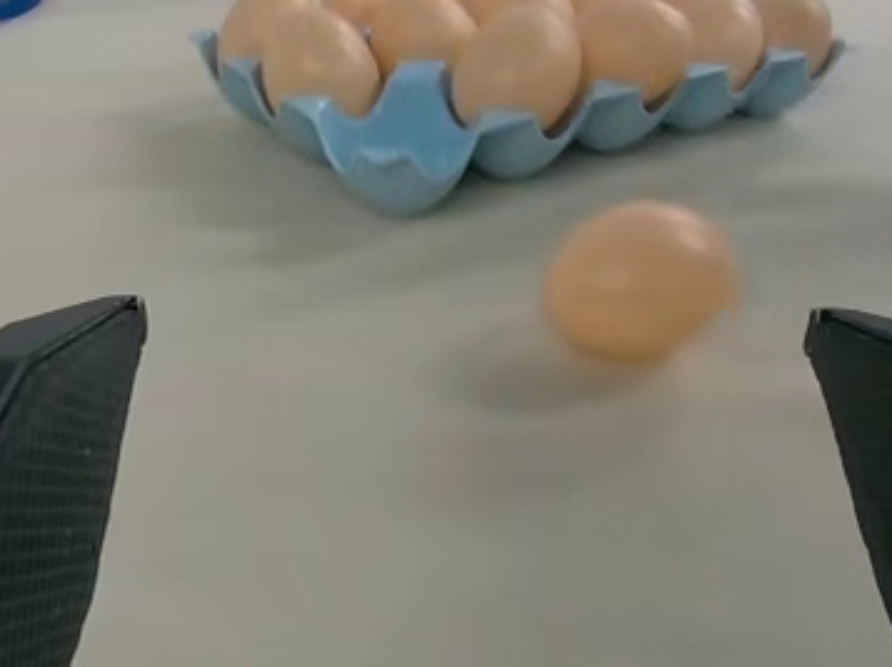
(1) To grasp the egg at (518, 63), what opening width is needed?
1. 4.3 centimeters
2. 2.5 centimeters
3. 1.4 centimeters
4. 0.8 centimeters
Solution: 1
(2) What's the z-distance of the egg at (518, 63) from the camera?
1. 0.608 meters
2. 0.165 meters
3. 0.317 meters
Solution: 3
